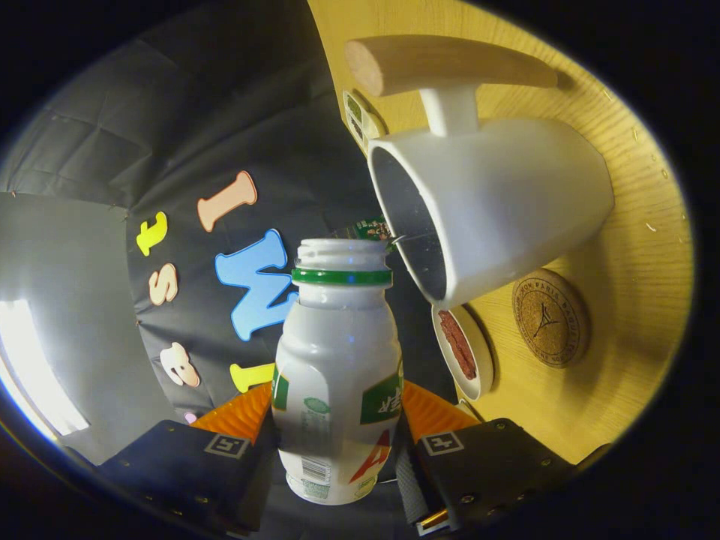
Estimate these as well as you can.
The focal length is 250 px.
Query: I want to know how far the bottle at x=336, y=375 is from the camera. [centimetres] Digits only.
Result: 8.0
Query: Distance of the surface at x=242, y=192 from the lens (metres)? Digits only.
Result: 0.802
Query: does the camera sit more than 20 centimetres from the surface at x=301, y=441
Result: no
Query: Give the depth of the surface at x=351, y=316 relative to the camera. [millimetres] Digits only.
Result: 88
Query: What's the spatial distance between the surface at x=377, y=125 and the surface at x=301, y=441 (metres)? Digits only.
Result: 0.468
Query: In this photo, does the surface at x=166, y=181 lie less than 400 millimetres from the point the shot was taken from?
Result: no
